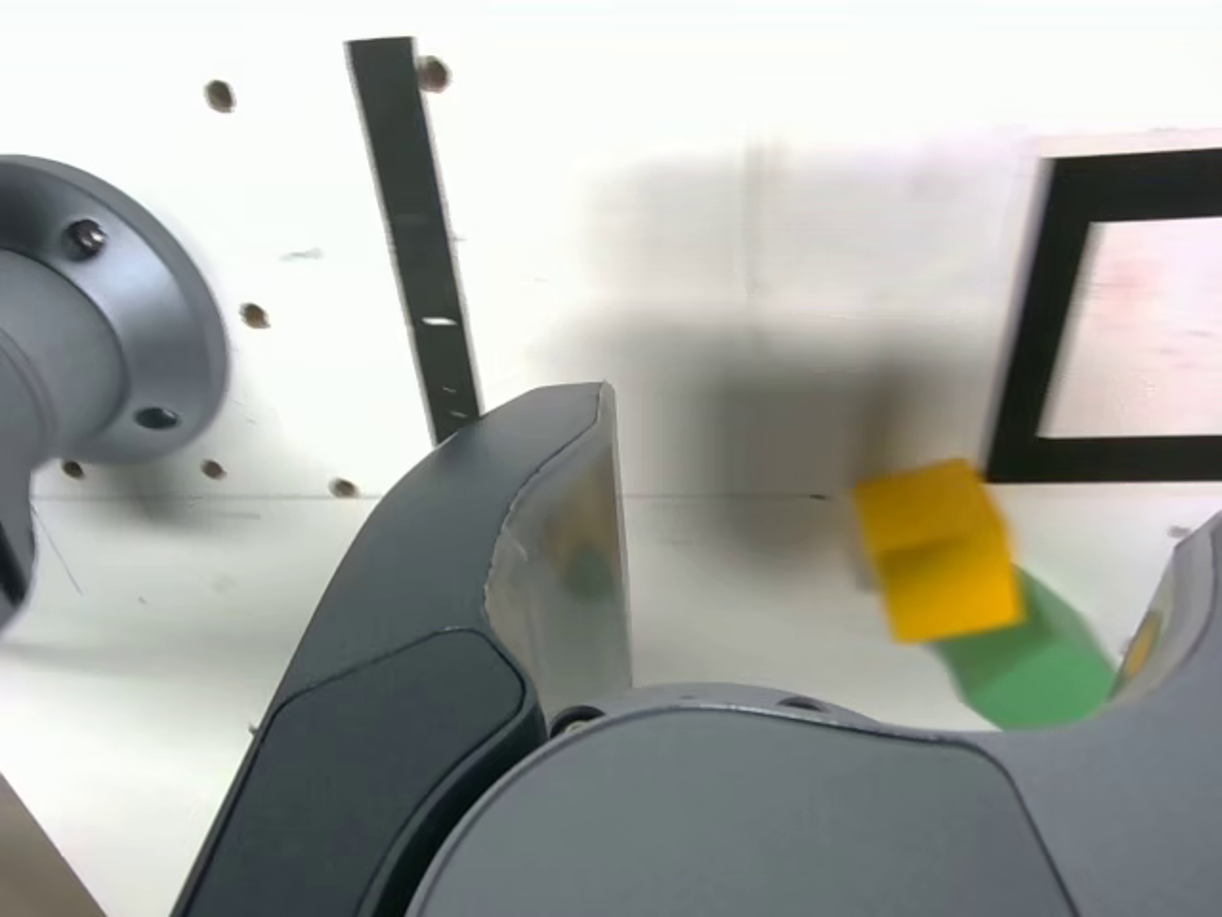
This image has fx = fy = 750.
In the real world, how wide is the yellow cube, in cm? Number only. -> 4.2
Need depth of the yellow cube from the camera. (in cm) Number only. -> 23.1
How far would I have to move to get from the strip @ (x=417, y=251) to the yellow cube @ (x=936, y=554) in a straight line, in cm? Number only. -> 18.7
